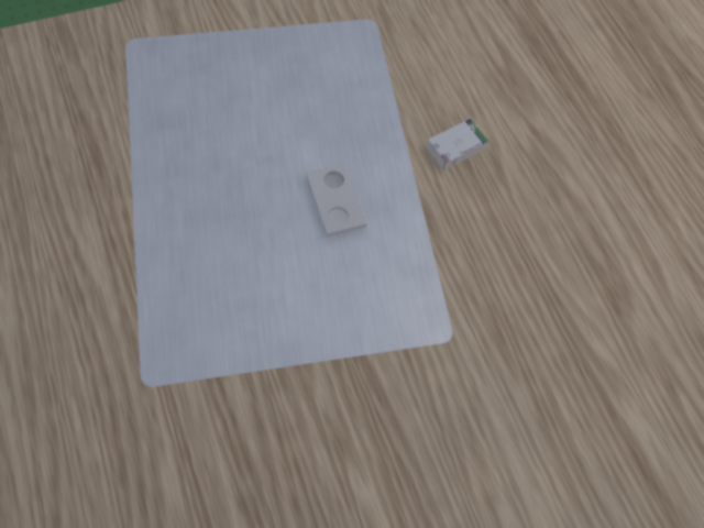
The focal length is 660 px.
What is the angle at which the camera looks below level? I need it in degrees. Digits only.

65

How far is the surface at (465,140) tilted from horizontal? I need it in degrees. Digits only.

0

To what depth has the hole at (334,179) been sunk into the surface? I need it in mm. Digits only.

6

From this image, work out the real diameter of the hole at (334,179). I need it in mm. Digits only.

21

